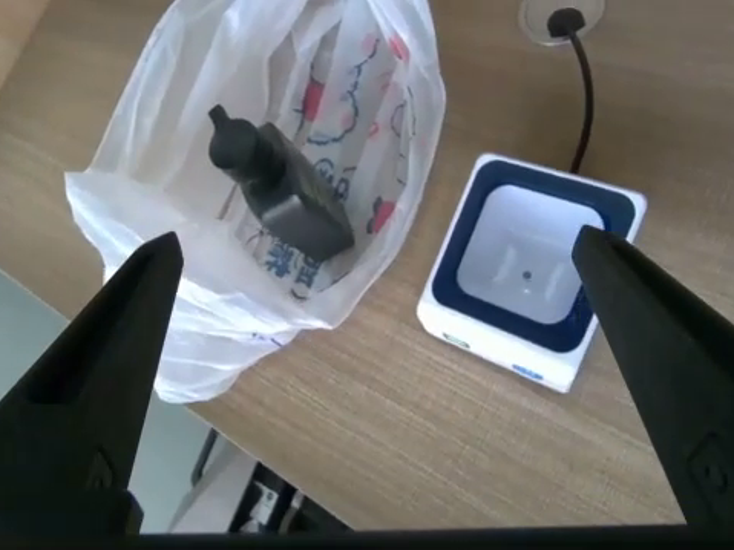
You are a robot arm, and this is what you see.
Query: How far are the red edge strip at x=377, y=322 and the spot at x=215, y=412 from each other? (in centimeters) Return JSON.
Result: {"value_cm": null}
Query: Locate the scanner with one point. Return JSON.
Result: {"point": [537, 267]}
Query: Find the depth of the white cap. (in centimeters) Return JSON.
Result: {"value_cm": null}
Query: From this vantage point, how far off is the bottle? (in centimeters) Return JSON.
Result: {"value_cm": 30.0}
